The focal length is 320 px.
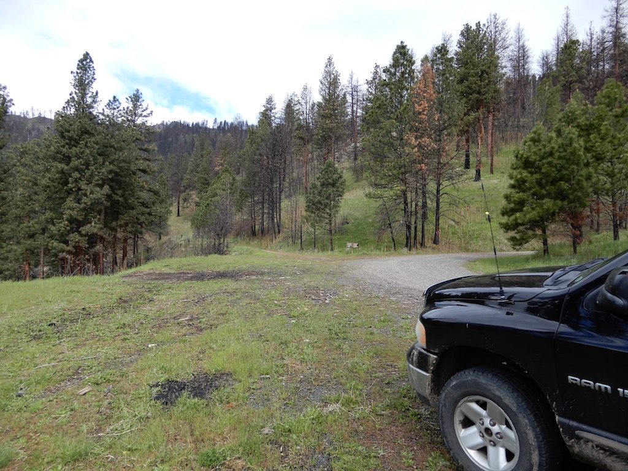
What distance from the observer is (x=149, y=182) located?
28.7m

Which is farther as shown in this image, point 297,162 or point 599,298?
point 297,162

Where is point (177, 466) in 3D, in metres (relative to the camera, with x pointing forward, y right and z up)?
(2.34, -0.99, -1.67)

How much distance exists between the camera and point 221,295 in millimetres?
8477

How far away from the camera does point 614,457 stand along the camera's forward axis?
5.42ft

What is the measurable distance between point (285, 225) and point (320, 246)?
407 inches

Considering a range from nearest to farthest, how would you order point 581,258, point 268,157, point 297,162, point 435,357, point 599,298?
1. point 599,298
2. point 435,357
3. point 581,258
4. point 268,157
5. point 297,162

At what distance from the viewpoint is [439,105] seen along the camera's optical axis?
2131 centimetres

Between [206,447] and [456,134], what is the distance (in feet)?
81.6

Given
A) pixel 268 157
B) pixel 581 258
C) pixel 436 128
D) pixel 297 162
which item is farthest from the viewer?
pixel 297 162

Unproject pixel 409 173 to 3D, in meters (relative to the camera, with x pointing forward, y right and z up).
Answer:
(22.25, 6.57, 4.29)

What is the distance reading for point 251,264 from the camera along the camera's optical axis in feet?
51.9

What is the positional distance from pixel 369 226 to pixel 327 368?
980 inches

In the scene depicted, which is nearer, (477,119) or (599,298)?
(599,298)

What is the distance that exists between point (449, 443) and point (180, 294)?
25.9 ft

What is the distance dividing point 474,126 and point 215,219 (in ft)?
81.0

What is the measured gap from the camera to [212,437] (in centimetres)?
266

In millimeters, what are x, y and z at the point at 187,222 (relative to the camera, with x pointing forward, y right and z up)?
(58062, -22664, 2261)

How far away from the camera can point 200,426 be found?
2.79 m

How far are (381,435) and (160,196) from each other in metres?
31.4

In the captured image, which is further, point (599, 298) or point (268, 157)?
point (268, 157)

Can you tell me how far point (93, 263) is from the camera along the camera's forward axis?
886 inches

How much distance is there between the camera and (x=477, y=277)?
3.08m
